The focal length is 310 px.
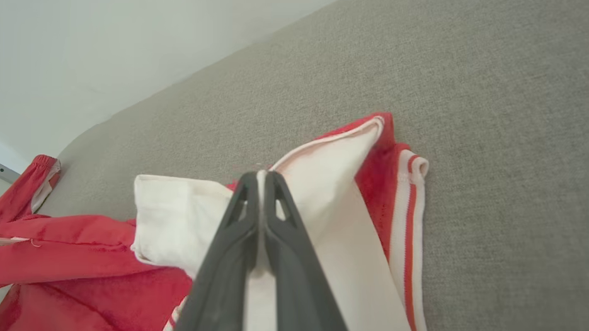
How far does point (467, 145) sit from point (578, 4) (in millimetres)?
112

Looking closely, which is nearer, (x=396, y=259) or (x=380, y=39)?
(x=396, y=259)

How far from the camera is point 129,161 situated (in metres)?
0.346

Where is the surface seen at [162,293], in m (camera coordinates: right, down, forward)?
(-0.089, 0.086, 0.207)

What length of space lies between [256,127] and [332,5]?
174 millimetres

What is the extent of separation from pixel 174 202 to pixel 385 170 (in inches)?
4.26

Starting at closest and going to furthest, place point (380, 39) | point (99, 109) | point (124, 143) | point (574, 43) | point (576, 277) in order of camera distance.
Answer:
point (576, 277)
point (574, 43)
point (380, 39)
point (124, 143)
point (99, 109)

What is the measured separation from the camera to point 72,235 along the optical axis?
0.251 metres

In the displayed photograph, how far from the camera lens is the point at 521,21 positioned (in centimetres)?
18.9

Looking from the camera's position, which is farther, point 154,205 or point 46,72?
point 46,72

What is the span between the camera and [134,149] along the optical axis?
35.7 centimetres

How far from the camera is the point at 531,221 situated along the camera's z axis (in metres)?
0.136

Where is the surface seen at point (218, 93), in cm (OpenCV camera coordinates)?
(-8.4, -8.1, 33.7)

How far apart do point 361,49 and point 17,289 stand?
402mm

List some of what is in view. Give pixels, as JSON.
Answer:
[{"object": "white sleeve", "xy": [261, 177]}]

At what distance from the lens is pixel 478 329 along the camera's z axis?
12.8 centimetres

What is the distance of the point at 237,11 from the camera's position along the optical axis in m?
0.510

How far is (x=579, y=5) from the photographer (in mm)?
175
